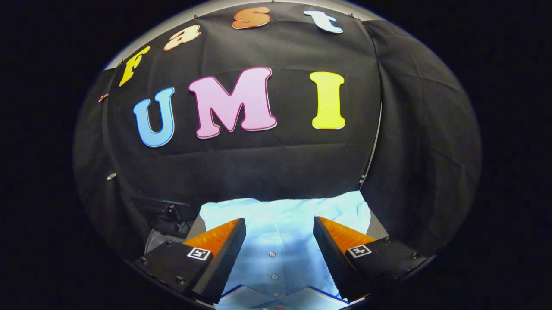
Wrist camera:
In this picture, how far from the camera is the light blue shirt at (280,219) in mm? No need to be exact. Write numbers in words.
two hundred thirty-five millimetres
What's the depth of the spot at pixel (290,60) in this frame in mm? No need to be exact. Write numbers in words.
four hundred twenty-three millimetres
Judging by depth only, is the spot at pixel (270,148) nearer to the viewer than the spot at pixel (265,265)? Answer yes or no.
no
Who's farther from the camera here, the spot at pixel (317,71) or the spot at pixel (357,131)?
the spot at pixel (357,131)
